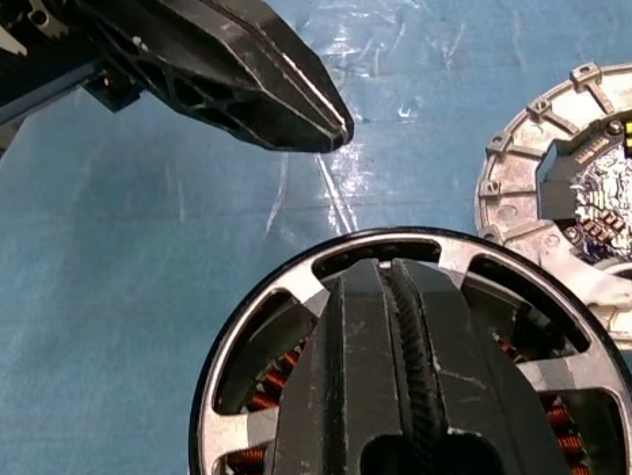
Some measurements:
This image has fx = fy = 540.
What's the camera depth reading for the black rotor at (440,296)? Tell me briefly.
Roughly 78 mm.

Tell me if the spot at pixel (450,350) is farther away than the spot at pixel (273,335).
No.

How much farther off is the spot at pixel (517,29) than the spot at pixel (379,409)? Tell me briefly.
About 204 mm.

I need to know which is nearer the camera, the spot at pixel (277,82) or the spot at pixel (356,196). Tell me briefly.
That would be the spot at pixel (277,82).

How far from the camera would you say the spot at pixel (102,186) is? Tell me briefly.
That's 223 mm.

